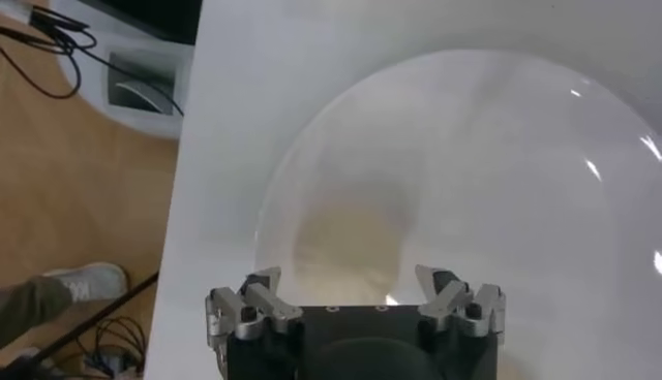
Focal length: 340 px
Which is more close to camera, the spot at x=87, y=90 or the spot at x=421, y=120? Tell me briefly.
The spot at x=421, y=120 is nearer the lens.
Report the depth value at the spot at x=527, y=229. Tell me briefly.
Somewhere near 256 millimetres.
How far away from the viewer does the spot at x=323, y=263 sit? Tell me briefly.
Approximately 265 millimetres.
